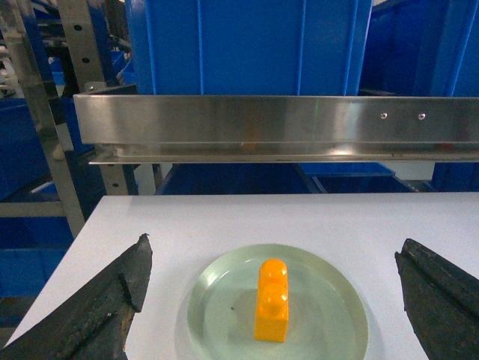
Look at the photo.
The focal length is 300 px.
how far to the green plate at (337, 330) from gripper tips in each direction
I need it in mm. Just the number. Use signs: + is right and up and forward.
(86, -210, 113)
